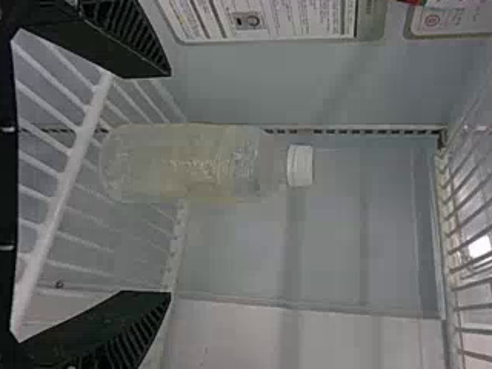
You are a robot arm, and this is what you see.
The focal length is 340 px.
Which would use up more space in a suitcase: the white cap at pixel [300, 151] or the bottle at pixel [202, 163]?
The bottle

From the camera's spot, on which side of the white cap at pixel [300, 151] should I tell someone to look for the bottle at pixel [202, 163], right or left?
Left

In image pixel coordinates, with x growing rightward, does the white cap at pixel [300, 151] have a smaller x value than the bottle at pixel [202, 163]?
No

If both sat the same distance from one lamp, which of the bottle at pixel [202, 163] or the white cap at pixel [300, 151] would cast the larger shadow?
The bottle

